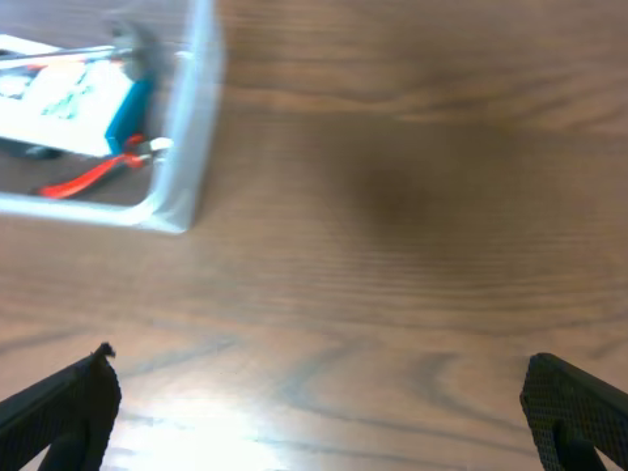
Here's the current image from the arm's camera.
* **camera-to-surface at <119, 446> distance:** 292 millimeters.
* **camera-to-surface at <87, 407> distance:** 85 millimeters.
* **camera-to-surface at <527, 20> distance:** 361 millimeters.
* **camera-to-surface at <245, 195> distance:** 329 millimeters.
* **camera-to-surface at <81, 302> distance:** 312 millimeters.
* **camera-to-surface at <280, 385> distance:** 301 millimeters.
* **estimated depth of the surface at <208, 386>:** 300 millimeters.
